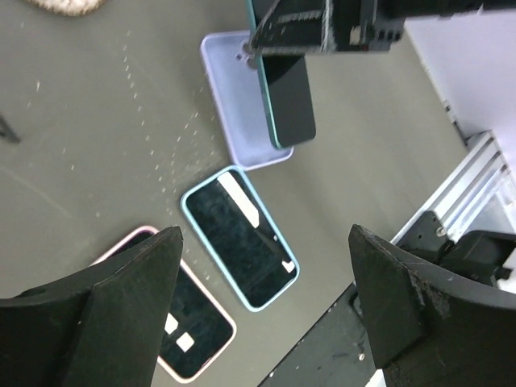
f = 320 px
1. In cm, how far is the phone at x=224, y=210 from the fingertips along x, y and z, given camera axes x right, y down, z forward? Positive values mean it lies in that axis's positive direction from the fingertips.
(-4.1, -0.2, 18.6)
